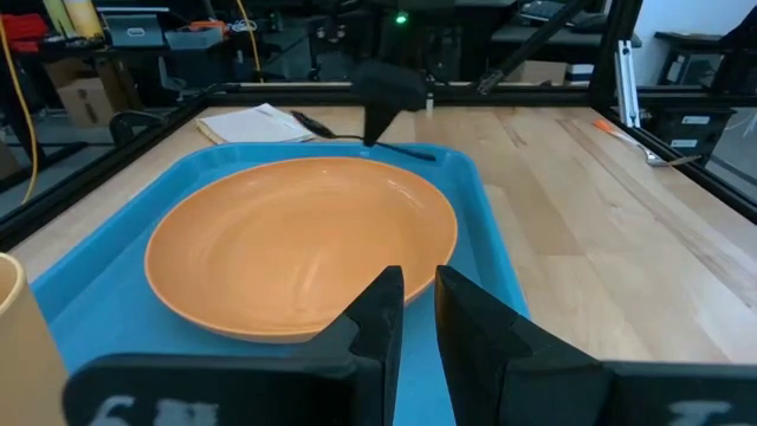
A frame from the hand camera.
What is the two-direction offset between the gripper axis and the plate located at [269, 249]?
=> left by 11.3 cm / down by 9.0 cm
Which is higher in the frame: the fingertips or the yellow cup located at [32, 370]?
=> the fingertips
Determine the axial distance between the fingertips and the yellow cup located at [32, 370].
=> 2.9 cm
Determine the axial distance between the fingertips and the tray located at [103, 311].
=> 14.7 cm
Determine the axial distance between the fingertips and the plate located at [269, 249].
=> 21.9 cm
